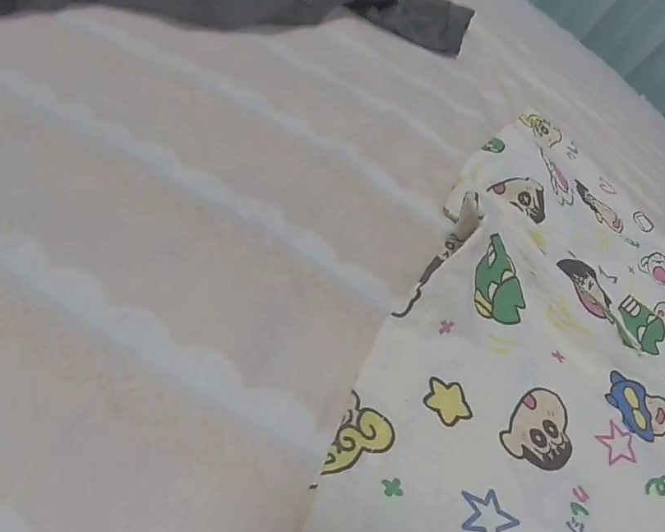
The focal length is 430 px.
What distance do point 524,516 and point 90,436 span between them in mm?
160

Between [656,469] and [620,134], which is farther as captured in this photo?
[620,134]

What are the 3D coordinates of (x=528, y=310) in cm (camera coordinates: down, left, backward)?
(2.0, -10.5, -21.8)

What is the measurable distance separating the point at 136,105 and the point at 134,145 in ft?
0.115

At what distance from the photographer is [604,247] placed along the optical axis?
30.7 centimetres

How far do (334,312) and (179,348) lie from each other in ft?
0.205

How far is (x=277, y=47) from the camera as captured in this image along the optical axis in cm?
31.9

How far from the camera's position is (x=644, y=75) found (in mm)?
1258

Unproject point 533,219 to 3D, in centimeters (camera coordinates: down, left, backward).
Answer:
(-3.9, -13.7, -28.4)

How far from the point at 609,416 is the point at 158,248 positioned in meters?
0.230

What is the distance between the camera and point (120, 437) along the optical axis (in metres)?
0.122

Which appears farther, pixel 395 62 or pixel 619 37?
pixel 619 37

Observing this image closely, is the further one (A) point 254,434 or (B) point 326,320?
(B) point 326,320

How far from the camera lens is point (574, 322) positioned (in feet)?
0.747

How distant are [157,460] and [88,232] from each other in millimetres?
97

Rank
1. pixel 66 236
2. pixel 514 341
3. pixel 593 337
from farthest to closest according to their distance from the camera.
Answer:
pixel 593 337
pixel 514 341
pixel 66 236

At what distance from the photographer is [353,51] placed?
357mm

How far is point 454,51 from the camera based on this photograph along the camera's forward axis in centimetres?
43.2

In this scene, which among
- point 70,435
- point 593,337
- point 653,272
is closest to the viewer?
point 70,435

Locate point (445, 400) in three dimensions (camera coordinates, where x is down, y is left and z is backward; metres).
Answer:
(0.053, -0.045, -0.161)

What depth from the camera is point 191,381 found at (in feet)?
0.462

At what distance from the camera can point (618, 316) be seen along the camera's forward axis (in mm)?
255

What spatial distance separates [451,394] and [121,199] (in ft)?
0.529
